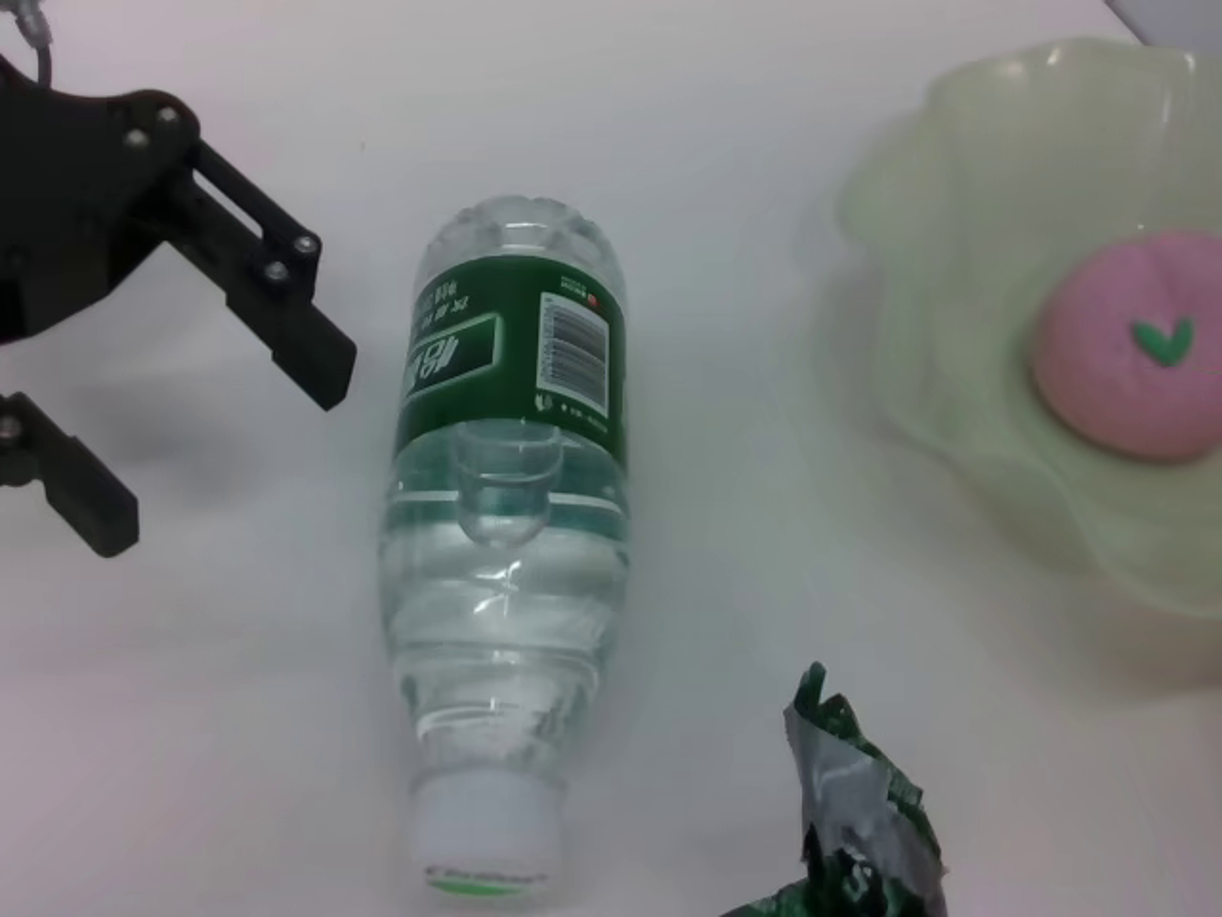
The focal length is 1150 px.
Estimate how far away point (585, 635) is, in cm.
25.8
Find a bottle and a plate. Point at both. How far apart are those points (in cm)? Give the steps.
Bottle: pixel (506, 612), depth ≈ 25.0 cm
Plate: pixel (993, 344), depth ≈ 36.2 cm
Gap in the image plane ≈ 15.7 cm
Depth gap = 36.2 - 25.0 = 11.2 cm
Total distance = sqrt(gap in the image plane^2 + depth gap^2) = sqrt(15.7^2 + 11.2^2) = 19.3 cm
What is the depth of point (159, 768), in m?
0.274
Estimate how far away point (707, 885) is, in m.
0.268
